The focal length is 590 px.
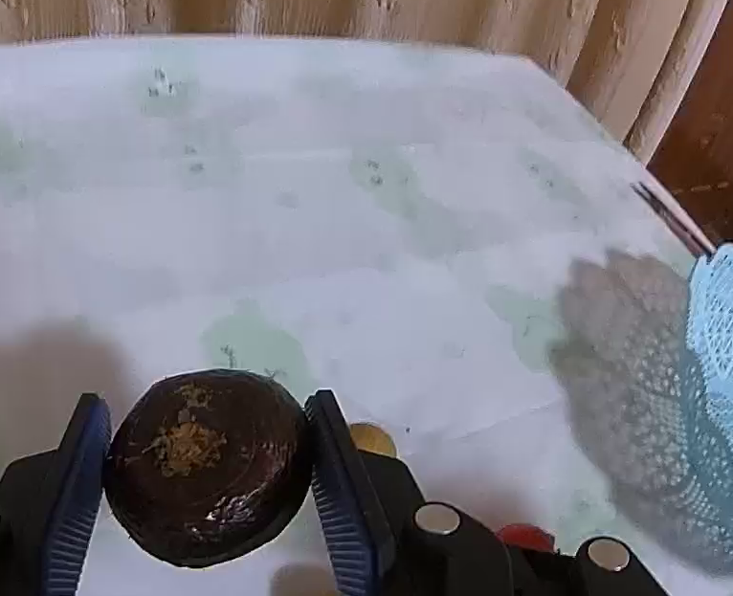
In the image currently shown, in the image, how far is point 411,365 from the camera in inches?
10.14

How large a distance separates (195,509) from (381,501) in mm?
36

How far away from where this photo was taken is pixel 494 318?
0.963 feet

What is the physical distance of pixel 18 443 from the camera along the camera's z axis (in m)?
0.178

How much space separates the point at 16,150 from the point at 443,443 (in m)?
0.262

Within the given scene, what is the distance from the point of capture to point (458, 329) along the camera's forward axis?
0.281 metres

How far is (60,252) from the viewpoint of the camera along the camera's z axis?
0.237m

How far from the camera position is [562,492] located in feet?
0.779

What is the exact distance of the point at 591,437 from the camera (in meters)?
0.262

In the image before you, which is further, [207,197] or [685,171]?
[685,171]

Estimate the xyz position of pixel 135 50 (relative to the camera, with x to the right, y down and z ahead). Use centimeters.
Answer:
(-14.4, -16.2, 33.5)

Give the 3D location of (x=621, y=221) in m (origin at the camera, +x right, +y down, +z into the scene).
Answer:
(0.189, -0.051, 0.399)

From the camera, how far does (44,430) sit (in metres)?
0.185

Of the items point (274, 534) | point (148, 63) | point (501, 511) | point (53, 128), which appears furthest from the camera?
point (148, 63)

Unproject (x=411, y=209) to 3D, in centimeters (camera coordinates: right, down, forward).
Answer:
(2.6, -4.9, 33.0)

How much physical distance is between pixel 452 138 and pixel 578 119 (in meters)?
0.173

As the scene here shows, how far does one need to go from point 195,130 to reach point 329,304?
0.140m

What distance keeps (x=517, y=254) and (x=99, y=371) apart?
9.14 inches

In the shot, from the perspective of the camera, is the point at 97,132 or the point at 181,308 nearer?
the point at 181,308

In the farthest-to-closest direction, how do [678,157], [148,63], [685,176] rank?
[685,176]
[678,157]
[148,63]

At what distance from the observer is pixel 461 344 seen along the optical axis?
275 mm

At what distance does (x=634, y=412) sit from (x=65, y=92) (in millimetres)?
373
